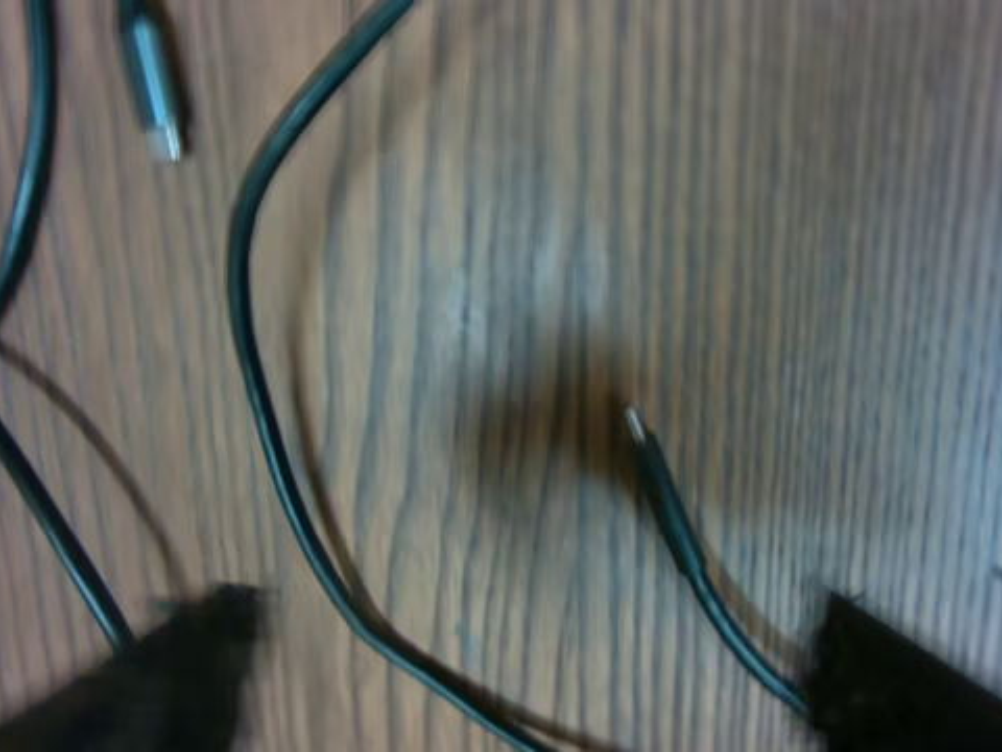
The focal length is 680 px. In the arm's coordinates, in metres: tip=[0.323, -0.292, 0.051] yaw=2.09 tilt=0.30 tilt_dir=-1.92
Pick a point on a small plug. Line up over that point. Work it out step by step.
Small plug: at (145, 40)
Going straight down, the gripper lands at: (593, 479)
Gap right in the image ≈ -0.099 m
Gap up in the image ≈ 0.095 m
Image right, in the arm's axes = (cos(yaw), sin(yaw)) = (cos(2.09), sin(2.09)) = (-0.496, 0.868)
Image up, in the arm's axes = (-sin(yaw), cos(yaw)) = (-0.868, -0.496)
Move = gap right × image right + gap up × image up = -0.099 × (-0.496, 0.868) + 0.095 × (-0.868, -0.496) = (-0.033, -0.133) m
Target = tip + move = (0.323, -0.292) + (-0.033, -0.133) = (0.290, -0.425) m
Length of the move = √((-0.033)² + (-0.133)²) = 0.137 m
Lined up before the move (within 0.02 m)? 0.137 ≥ 0.02, so no
